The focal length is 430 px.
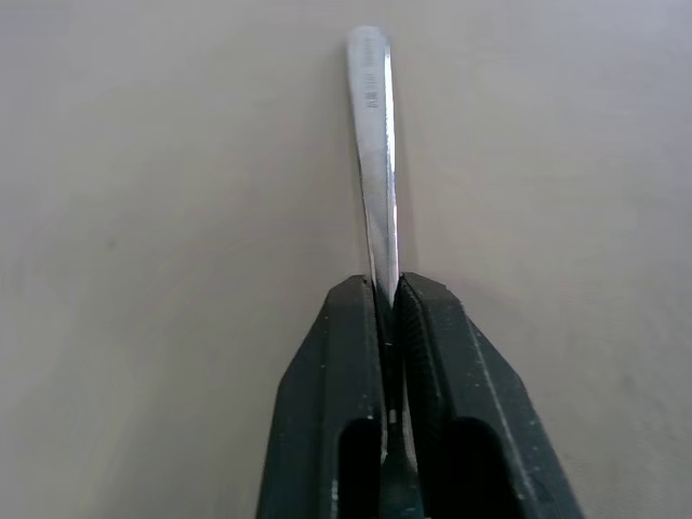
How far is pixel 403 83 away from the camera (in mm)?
121

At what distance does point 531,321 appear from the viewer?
0.303 feet

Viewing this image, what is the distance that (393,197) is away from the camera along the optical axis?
0.106 m

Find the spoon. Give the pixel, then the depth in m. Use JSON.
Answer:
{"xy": [374, 142], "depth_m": 0.110}

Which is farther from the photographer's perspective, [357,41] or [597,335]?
[357,41]

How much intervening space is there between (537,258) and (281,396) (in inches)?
2.64

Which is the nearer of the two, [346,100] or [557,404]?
[557,404]

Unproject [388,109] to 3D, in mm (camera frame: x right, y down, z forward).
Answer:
(11, -40, 114)

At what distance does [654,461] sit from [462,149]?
79 millimetres

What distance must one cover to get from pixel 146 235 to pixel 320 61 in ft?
0.228

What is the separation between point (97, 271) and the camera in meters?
0.106

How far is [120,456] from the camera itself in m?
0.086

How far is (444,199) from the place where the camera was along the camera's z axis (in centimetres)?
10.5

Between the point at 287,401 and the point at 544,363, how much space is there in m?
0.056

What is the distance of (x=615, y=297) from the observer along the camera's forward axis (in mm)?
94

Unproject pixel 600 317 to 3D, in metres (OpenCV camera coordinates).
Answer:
(0.055, 0.012, 0.092)

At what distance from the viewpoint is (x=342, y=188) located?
0.354ft
